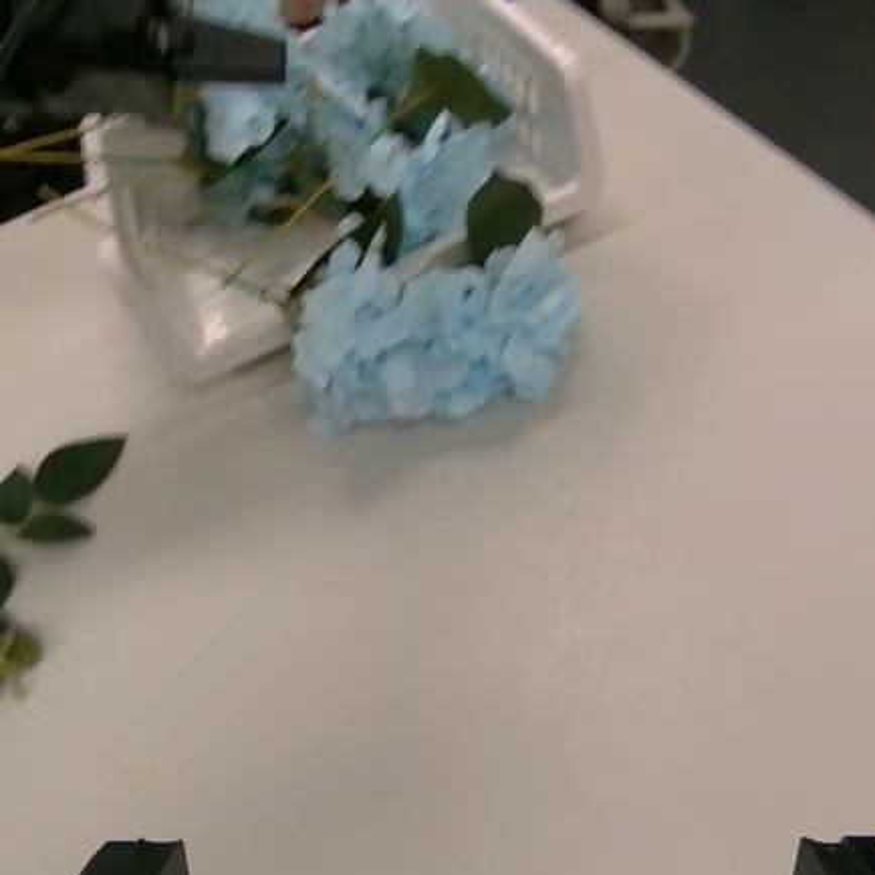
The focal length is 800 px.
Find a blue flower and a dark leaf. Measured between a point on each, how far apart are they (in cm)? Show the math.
Blue flower: at (363, 339), depth ≈ 49.4 cm
Dark leaf: at (69, 474), depth ≈ 59.1 cm
Offset in the image plane ≈ 24.9 cm
Depth offset = 59.1 - 49.4 = 9.7 cm
Total distance = √(offset in the image plane² + depth offset²) = √(24.9² + 9.7²) = 26.7 cm
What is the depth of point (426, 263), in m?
0.603
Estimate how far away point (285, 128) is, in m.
0.656
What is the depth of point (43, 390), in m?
0.676
